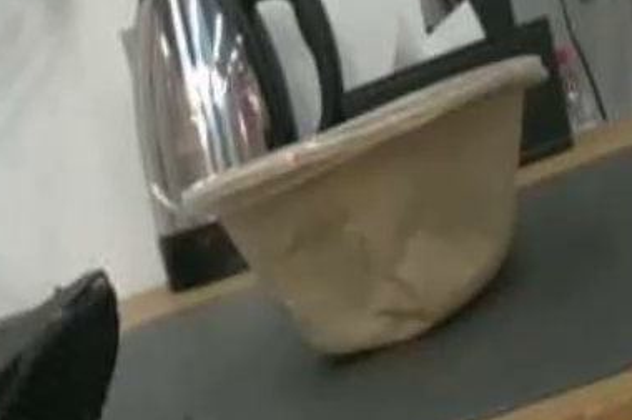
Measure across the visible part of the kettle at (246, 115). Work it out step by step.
Physical span ≈ 19.9 cm
Endpoints: (138, 127), (341, 105)
Apparent span = sqrt((341 - 138)^2 + (127 - 105)^2) = 204 px
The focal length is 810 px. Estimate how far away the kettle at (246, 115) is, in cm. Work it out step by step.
Distance from the camera = focal length * physical span / apparent span = 810 * 19.9 / 204 = 79.0 cm
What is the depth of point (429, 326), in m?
0.35
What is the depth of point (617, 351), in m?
0.28
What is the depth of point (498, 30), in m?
1.02
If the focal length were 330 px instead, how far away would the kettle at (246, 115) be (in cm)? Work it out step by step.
Distance from the camera = focal length * physical span / apparent span = 330 * 19.9 / 204 = 32.2 cm
